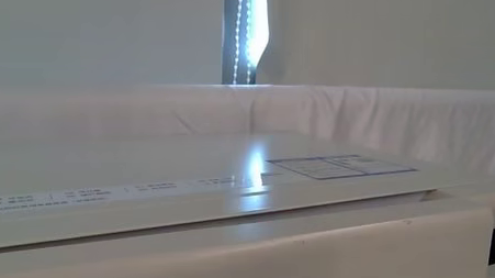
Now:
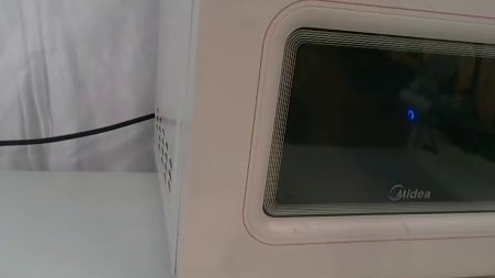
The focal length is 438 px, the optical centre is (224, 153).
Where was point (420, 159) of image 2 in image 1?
out of view
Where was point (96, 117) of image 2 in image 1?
out of view
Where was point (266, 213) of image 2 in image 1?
out of view
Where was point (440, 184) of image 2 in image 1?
out of view
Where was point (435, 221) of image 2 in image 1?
out of view
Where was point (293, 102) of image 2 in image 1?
out of view
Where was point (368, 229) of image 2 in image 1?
out of view
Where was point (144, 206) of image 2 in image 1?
out of view
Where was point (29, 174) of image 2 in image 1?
out of view
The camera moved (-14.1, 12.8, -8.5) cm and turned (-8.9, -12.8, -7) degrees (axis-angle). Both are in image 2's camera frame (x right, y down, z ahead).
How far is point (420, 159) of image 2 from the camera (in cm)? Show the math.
Match in image 1: out of view, so can't triangulate
Depth by eye ≈ 30.8 cm
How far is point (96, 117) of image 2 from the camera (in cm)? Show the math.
Match in image 1: out of view, so can't triangulate
Depth by eye ≈ 57.1 cm
